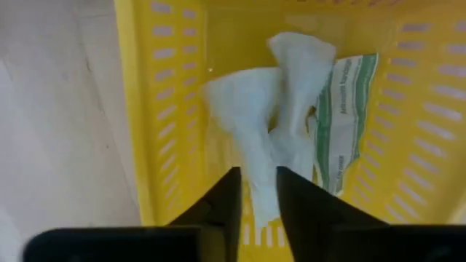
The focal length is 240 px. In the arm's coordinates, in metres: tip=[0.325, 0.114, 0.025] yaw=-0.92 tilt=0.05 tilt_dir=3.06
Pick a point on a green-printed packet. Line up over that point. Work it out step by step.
Green-printed packet: at (341, 120)
Going straight down, the gripper lands at: (256, 173)
Offset right in the image ≈ 0.042 m
Offset up in the image ≈ 0.022 m
Image right, in the arm's axes = (cos(yaw), sin(yaw)) = (cos(-0.92), sin(-0.92)) = (0.606, -0.796)
Image up, in the arm's axes = (-sin(yaw), cos(yaw)) = (0.796, 0.606)
Move = offset right × image right + offset up × image up = 0.042 × (0.606, -0.796) + 0.022 × (0.796, 0.606) = (0.043, -0.020) m
Target = tip + move = (0.325, 0.114) + (0.043, -0.020) = (0.368, 0.094) m
Distance to move = √(0.043² + (-0.020)²) = 0.047 m
Lined up before moving (within 0.02 m)? 0.047 ≥ 0.02, so no
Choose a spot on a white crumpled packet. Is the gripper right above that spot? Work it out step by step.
White crumpled packet: at (251, 117)
Going straight down, the gripper lands at: (256, 173)
Offset right in the image ≈ -0.002 m
Offset up in the image ≈ 0.027 m
Image right, in the arm's axes = (cos(yaw), sin(yaw)) = (cos(-0.92), sin(-0.92)) = (0.606, -0.796)
Image up, in the arm's axes = (-sin(yaw), cos(yaw)) = (0.796, 0.606)
Move = offset right × image right + offset up × image up = -0.002 × (0.606, -0.796) + 0.027 × (0.796, 0.606) = (0.020, 0.018) m
Target = tip + move = (0.325, 0.114) + (0.020, 0.018) = (0.345, 0.132) m
Distance to move = √(0.020² + 0.018²) = 0.027 m
Lined up (within 0.02 m)? 0.027 ≥ 0.02, so no
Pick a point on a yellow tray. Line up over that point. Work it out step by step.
Yellow tray: at (139, 109)
Going straight down, the gripper lands at: (256, 173)
Offset right in the image ≈ -0.037 m
Offset up in the image ≈ 0.039 m
Image right, in the arm's axes = (cos(yaw), sin(yaw)) = (cos(-0.92), sin(-0.92)) = (0.606, -0.796)
Image up, in the arm's axes = (-sin(yaw), cos(yaw)) = (0.796, 0.606)
Move = offset right × image right + offset up × image up = -0.037 × (0.606, -0.796) + 0.039 × (0.796, 0.606) = (0.009, 0.053) m
Target = tip + move = (0.325, 0.114) + (0.009, 0.053) = (0.334, 0.167) m
Distance to move = √(0.009² + 0.053²) = 0.054 m
Lined up before moving (within 0.02 m)? 0.054 ≥ 0.02, so no
